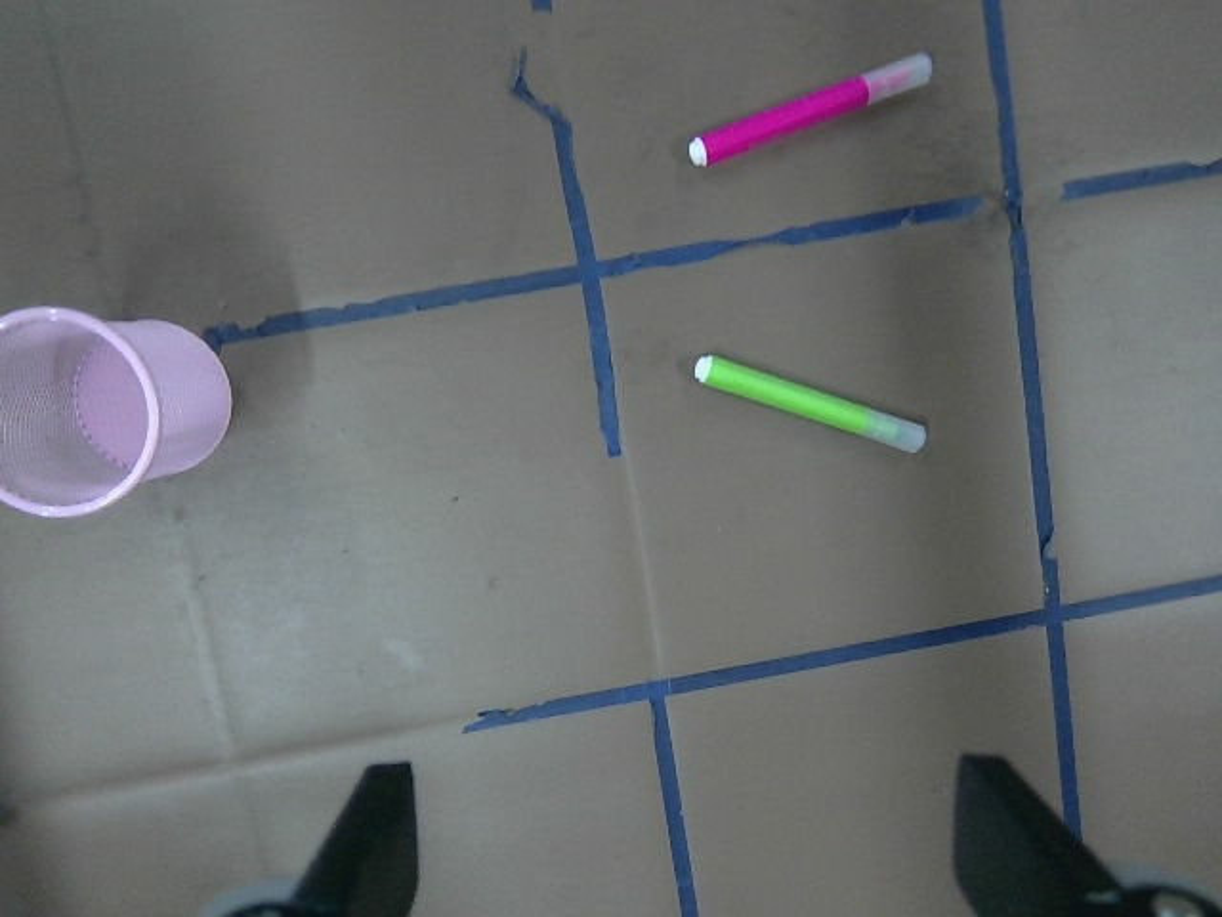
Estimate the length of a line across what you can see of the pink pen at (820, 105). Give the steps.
Physical size ≈ 14.1 cm
Edge pixels: (689, 155), (930, 65)
Size in the image = √((930 − 689)² + (155 − 65)²) = 257 px
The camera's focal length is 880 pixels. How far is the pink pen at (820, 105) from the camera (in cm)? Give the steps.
Depth = focal length × physical size ÷ size in the image = 880 × 14.1 ÷ 257 = 48.3 cm
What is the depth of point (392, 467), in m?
0.49
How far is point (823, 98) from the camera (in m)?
0.47
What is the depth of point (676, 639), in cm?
51.2
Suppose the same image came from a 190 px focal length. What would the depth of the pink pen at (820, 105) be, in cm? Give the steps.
Depth = focal length × physical size ÷ size in the image = 190 × 14.1 ÷ 257 = 10.4 cm
